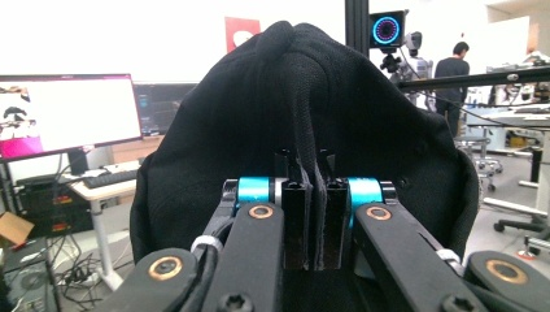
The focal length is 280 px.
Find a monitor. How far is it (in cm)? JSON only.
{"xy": [69, 113], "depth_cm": 133.7}
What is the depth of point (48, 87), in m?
1.279
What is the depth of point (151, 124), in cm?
167.6
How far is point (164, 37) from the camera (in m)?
2.653
